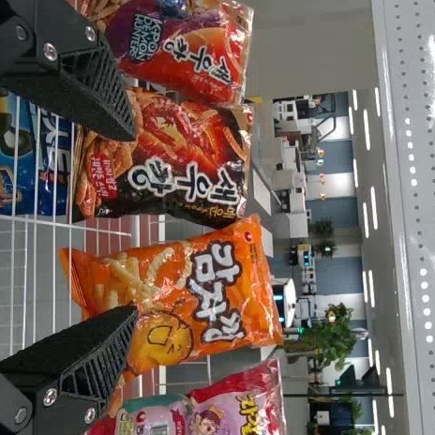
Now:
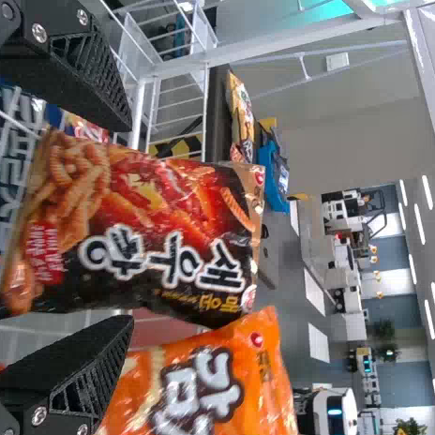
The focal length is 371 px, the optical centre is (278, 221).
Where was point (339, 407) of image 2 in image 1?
[281, 294]
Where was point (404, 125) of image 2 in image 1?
[362, 35]
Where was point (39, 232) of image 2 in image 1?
[98, 162]
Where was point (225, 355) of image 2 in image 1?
[229, 246]
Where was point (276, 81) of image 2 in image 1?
out of view
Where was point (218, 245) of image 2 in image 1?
[222, 171]
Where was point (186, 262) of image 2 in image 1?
[201, 184]
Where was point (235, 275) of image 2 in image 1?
[233, 192]
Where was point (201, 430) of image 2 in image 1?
[217, 290]
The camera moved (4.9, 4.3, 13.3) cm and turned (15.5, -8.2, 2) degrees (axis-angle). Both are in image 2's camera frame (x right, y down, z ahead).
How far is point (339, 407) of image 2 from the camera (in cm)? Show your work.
Same point in image 1: (281, 294)
Lens distortion: small
With the camera's turn undone = (281, 294) rotated by (-15.5, 8.2, -2) degrees = (343, 408)
Parallax in x = 343 - 339 = 4 px, too small to triangulate
Depth ≈ 388.7 cm
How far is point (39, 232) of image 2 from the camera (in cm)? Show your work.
Same point in image 1: (98, 162)
Lens distortion: small
With the camera's turn undone = (98, 162) rotated by (-15.5, 8.2, -2) degrees = (160, 269)
Parallax in x = 160 - 39 = 121 px
Pixels from centre = 160 - 278 = -118 px
Depth = (focal length · move right - pixels from centre · move ahead) / parallax = (371 · 4.9 - (-118) · 13.3) / 121 = (1817.9 - (-1569.4)) / 121 = 3387.3 / 121 = 28.0 cm
